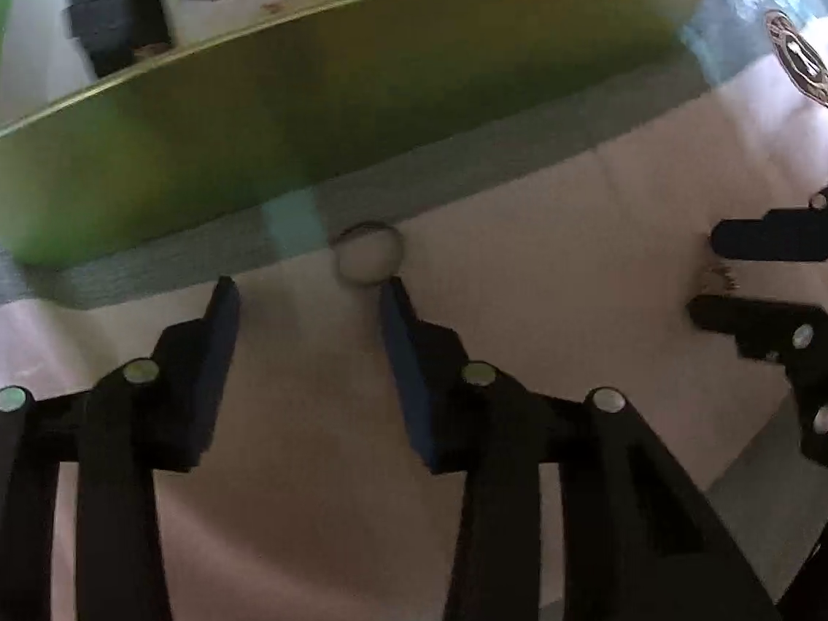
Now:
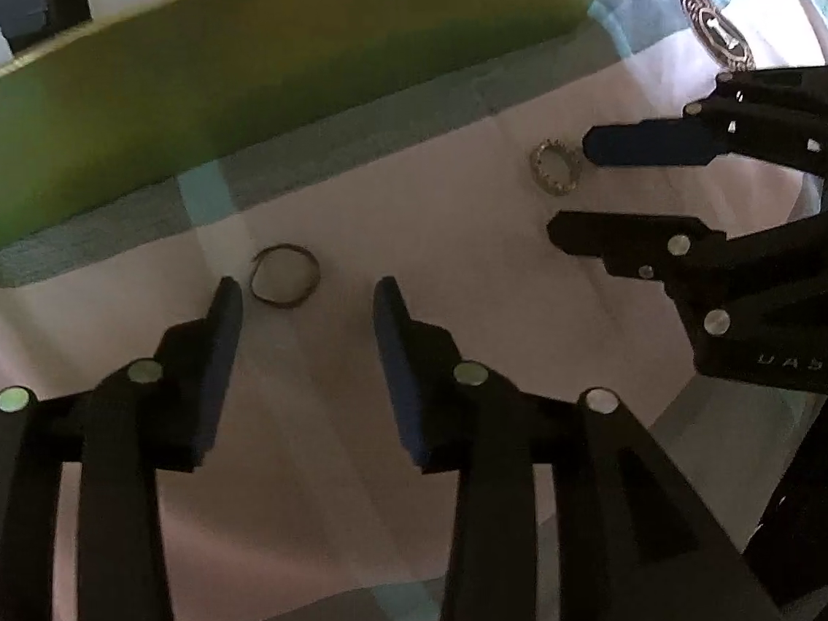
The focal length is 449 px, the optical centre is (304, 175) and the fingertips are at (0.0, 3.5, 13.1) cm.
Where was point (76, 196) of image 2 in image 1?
[152, 220]
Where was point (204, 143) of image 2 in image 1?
[293, 170]
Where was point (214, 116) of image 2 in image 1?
[304, 143]
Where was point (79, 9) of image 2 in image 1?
[156, 26]
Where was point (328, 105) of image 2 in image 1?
[425, 134]
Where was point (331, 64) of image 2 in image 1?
[432, 93]
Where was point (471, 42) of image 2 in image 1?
[569, 71]
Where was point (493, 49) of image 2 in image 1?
[586, 77]
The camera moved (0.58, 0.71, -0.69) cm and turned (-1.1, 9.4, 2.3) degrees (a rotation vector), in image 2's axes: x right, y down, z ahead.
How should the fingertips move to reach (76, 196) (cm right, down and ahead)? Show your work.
Match in image 1: (152, 220)
Lens distortion: significant, but it mostly cancels in the depth
Corrected for the turn = (152, 220) rotated by (1.1, -9.4, -2.3) degrees = (67, 222)
Parallax in y = 222 - 196 = 26 px
Pixels from centre = 222 - 175 = 47 px
Depth = (focal length * move down - pixels from centre * move ahead) / parallax = (449 * 0.71 - 47 * (-0.69)) / 26 = (318.79 - (-32.43)) / 26 = 351.22 / 26 = 13.5 cm
Right of the camera: about -7.6 cm
Down from the camera: about 0.7 cm
Offset = (right, down, depth) - fingertips = (-7.6, 0.7, 13.5) - (0.0, 3.5, 13.1) = (-7.6, -2.8, 0.4) cm
Between the fingers? no
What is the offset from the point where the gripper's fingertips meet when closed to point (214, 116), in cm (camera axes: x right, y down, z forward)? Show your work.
Match in image 1: (304, 143)
Lens distortion: too large to triangulate
Depth: about 12.4 cm
Right of the camera = (x - centre x) * depth / focal length = (214 - 304) * 12.4 / 449 = -2.5 cm
Down from the camera = (y - centre y) * depth / focal length = (116 - 175) * 12.4 / 449 = -1.6 cm
Offset = (right, down, depth) - fingertips = (-2.5, -1.6, 12.4) - (0.0, 3.5, 13.1) = (-2.5, -5.1, -0.7) cm
Between the fingers? no
